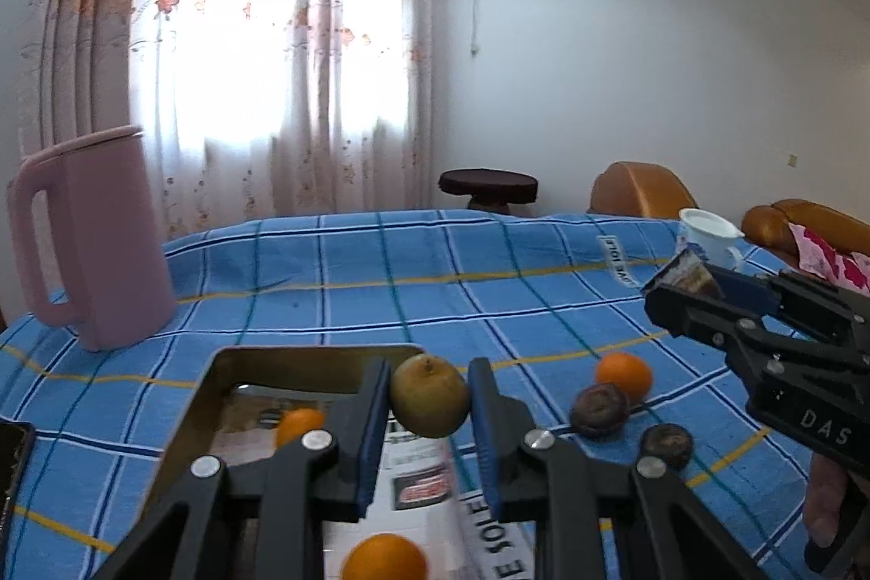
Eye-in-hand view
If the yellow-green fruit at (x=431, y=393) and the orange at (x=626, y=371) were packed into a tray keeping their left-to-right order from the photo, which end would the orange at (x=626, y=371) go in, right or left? Right
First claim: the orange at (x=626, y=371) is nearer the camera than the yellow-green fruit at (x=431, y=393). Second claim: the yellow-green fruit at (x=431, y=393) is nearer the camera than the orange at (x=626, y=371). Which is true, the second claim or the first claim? The second claim
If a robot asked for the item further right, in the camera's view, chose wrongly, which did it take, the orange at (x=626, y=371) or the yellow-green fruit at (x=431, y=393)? The yellow-green fruit
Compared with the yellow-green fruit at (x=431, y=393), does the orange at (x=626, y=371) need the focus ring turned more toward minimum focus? No
